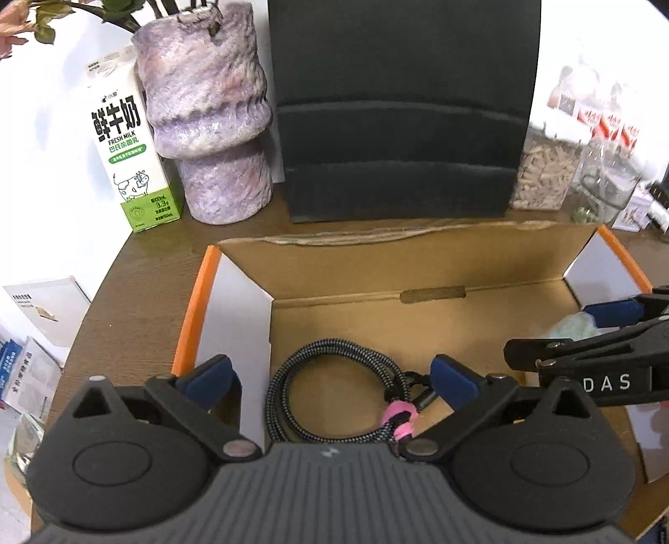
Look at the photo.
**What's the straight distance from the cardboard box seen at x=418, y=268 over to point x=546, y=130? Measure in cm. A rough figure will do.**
They're about 22 centimetres apart.

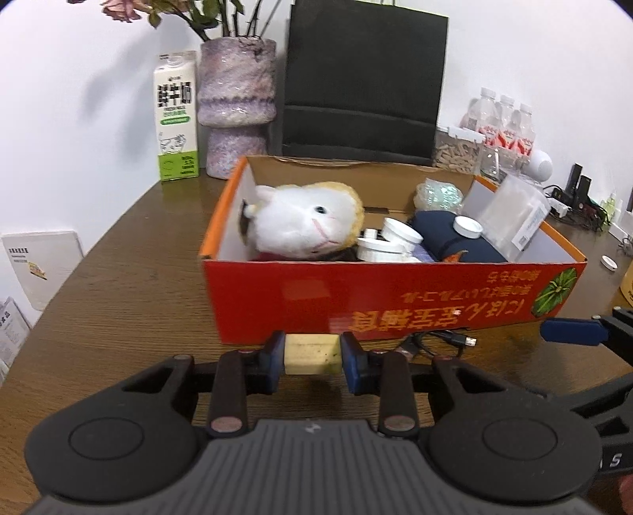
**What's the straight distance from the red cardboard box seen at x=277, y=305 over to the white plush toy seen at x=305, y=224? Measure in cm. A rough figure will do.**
They're about 5 centimetres apart.

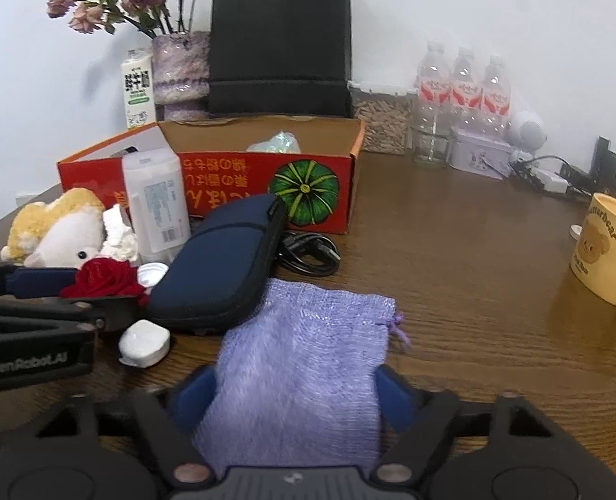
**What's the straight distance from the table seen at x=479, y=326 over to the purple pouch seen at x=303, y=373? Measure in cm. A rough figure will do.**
They're about 12 centimetres apart.

